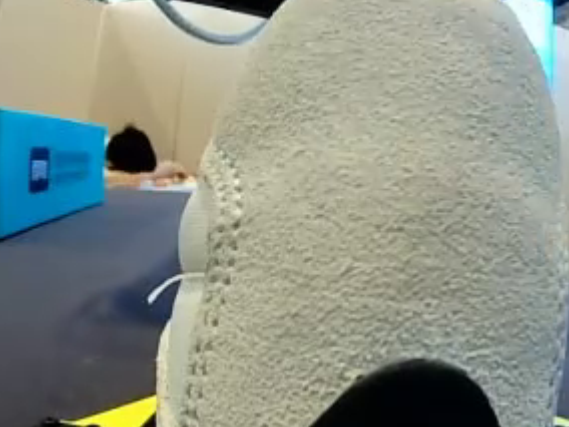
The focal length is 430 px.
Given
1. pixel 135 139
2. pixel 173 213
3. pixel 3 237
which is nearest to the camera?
pixel 3 237

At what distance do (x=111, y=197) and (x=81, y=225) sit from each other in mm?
321

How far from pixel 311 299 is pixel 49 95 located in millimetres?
2837

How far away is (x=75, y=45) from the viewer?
2413 mm

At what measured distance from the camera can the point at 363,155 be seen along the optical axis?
0.057 meters

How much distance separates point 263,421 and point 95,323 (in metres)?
0.204

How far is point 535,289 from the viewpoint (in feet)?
0.173

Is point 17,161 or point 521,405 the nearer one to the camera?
point 521,405

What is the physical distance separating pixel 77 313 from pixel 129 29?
275.4cm

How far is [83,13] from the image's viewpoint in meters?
2.400

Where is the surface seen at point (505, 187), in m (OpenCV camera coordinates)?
(0.031, -0.004, 0.055)

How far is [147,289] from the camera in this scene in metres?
0.294

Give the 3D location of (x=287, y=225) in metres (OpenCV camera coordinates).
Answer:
(0.000, 0.002, 0.057)

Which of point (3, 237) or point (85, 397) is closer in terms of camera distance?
point (85, 397)

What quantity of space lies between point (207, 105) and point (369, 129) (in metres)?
2.490

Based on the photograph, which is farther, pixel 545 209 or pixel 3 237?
pixel 3 237

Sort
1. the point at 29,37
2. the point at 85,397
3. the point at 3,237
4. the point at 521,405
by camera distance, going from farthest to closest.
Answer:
the point at 29,37
the point at 3,237
the point at 85,397
the point at 521,405

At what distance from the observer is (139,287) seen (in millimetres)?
296

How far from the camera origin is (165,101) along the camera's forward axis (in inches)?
97.26

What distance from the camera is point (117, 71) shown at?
2529 mm

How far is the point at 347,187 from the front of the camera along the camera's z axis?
56 millimetres

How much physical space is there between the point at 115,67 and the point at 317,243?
2.891 meters

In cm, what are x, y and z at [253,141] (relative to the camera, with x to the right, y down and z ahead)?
(-0.5, -1.1, 6.2)
